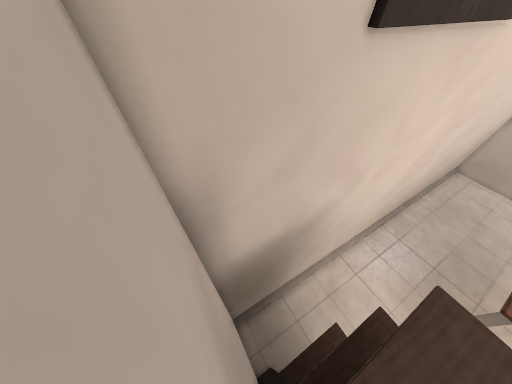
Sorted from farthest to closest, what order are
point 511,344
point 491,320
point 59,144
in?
point 511,344
point 491,320
point 59,144

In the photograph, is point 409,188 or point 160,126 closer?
point 160,126

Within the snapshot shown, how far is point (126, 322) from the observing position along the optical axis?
51 mm

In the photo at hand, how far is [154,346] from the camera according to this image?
60mm

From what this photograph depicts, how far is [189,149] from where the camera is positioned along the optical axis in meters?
0.281

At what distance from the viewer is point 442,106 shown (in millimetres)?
737

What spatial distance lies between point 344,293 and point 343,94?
187.7 cm

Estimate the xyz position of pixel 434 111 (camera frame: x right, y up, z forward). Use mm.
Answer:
(724, 326, 728)

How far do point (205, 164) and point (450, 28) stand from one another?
0.649 metres

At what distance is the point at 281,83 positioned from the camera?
0.288 meters

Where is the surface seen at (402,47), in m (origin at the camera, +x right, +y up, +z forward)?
(0.310, 0.305, 0.379)

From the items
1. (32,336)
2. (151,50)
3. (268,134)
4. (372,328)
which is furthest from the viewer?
(372,328)

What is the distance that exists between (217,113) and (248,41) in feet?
0.315

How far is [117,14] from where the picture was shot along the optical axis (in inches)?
6.28

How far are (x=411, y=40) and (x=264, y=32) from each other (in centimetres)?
37.1

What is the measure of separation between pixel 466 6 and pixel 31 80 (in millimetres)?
684

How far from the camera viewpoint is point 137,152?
0.668 ft

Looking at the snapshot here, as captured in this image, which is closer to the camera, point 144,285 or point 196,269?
point 144,285

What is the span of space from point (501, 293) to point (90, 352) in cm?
308.8

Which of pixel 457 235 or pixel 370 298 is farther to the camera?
pixel 457 235

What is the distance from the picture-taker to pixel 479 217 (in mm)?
2330

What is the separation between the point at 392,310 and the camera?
63.60 inches

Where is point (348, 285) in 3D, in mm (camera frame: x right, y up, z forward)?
(900, -909, 1746)
